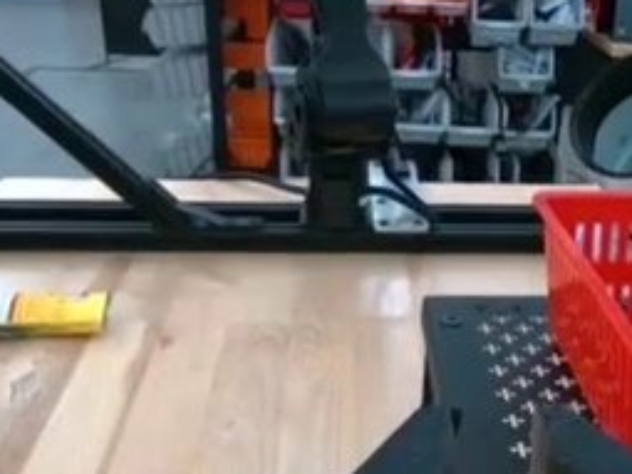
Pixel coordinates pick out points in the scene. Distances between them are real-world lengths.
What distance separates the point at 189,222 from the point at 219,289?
92 millimeters
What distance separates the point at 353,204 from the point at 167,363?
242 millimeters
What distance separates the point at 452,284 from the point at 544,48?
1775 millimeters
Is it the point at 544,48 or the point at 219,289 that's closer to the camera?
the point at 219,289
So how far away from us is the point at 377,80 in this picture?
671 millimeters
